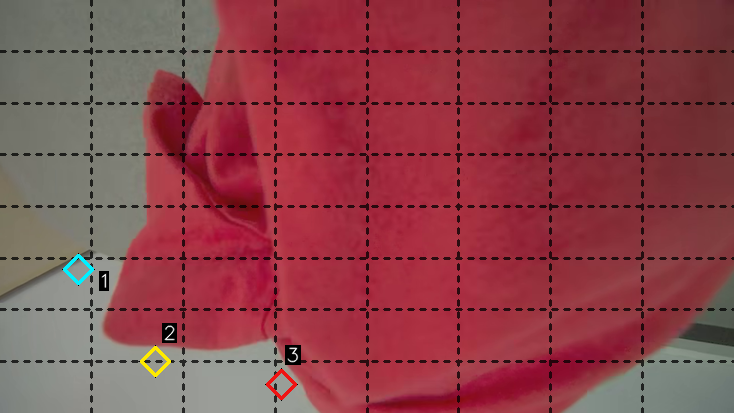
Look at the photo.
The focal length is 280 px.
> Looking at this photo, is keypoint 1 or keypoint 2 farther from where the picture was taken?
It's keypoint 1.
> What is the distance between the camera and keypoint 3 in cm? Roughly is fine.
Somewhere near 41 centimeters.
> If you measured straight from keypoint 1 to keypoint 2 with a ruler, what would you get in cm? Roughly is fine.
Close to 38 centimeters.
